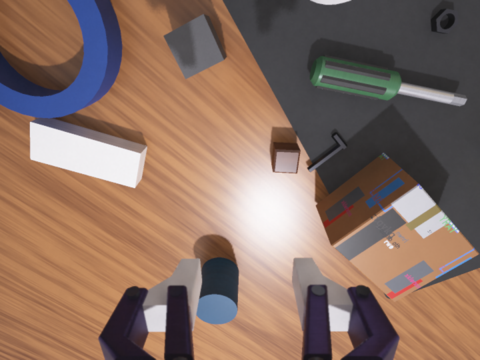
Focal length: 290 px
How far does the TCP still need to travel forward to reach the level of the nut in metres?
About 0.120 m
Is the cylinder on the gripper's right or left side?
Left
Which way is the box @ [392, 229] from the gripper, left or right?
Right
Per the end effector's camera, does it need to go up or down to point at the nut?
Up
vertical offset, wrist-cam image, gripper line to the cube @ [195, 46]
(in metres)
Up 0.085 m
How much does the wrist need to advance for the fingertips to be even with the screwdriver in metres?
About 0.106 m
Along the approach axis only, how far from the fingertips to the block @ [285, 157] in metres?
About 0.112 m
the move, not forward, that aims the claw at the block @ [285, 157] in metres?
Right 0.030 m; up 0.009 m
